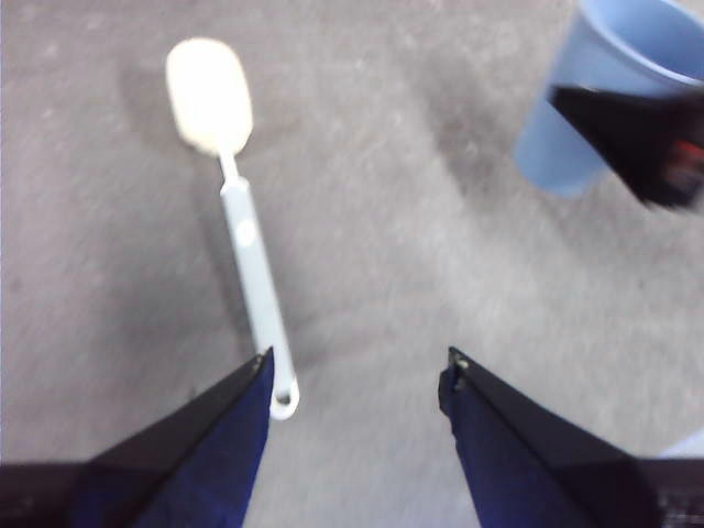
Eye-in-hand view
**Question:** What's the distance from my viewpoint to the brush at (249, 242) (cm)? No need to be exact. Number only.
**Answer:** 34

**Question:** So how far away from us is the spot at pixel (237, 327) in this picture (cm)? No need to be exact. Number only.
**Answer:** 33

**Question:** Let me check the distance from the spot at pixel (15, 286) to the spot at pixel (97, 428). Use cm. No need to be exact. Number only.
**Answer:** 10

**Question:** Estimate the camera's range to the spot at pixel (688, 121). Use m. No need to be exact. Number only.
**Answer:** 0.26

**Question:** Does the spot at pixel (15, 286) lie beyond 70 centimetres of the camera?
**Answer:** no

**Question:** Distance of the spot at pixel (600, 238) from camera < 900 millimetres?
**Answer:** yes

